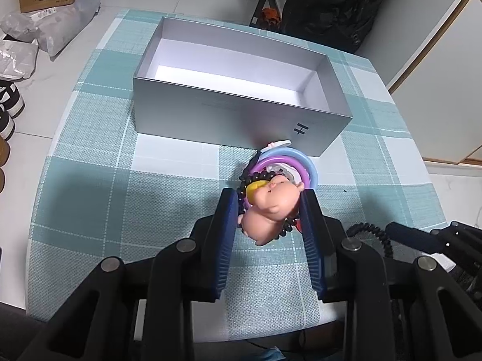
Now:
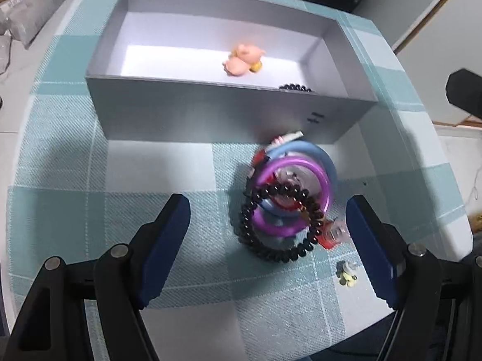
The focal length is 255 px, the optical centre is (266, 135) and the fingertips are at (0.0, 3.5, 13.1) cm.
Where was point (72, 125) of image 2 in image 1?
[109, 118]
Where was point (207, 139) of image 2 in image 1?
[216, 141]
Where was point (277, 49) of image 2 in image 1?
[279, 79]
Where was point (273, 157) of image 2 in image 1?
[264, 157]
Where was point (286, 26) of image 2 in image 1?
[288, 61]
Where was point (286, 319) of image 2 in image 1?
[266, 293]
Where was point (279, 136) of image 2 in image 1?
[271, 142]
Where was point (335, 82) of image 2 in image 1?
[322, 105]
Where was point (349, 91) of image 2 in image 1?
[333, 112]
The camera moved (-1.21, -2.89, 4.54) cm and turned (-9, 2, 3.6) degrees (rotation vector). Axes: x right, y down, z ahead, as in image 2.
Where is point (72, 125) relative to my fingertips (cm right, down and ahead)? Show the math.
In image 1: (109, 118)
Lens distortion: large, but it has little effect on this depth
Corrected for the turn = (109, 118) rotated by (9, -2, -3.6) degrees = (91, 87)
Disparity in y = 87 - 125 = -38 px
Pixels from centre = 87 - 135 = -48 px
Depth = (focal length * move down - pixels from centre * move ahead) / disparity = (255 * (-2.89) - (-48) * 4.54) / (-38) = (-736.95 - (-217.92)) / (-38) = -519.03 / (-38) = 13.7 cm
Right of the camera ~ -13.3 cm
Down from the camera ~ -0.7 cm
From the fingertips = (right, down, depth) - fingertips = (-13.3, -0.7, 13.7) - (0.0, 3.5, 13.1) = (-13.3, -4.2, 0.6) cm
Between the fingers? no
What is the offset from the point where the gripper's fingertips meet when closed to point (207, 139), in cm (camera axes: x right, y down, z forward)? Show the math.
In image 1: (216, 141)
Lens distortion: small
Corrected for the turn = (216, 141) rotated by (9, -2, -3.6) degrees = (205, 104)
Disparity in y = 104 - 139 = -35 px
Pixels from centre = 104 - 135 = -31 px
Depth = (focal length * move down - pixels from centre * move ahead) / disparity = (255 * (-2.89) - (-31) * 4.54) / (-35) = (-736.95 - (-140.74)) / (-35) = -596.21 / (-35) = 17.0 cm
Right of the camera = (x - centre x) * depth / focal length = (207 - 266) * 17.0 / 255 = -3.9 cm
Down from the camera = (y - centre y) * depth / focal length = (139 - 135) * 17.0 / 255 = 0.3 cm
From the fingertips = (right, down, depth) - fingertips = (-3.9, 0.3, 17.0) - (0.0, 3.5, 13.1) = (-3.9, -3.2, 3.9) cm
Between the fingers? no
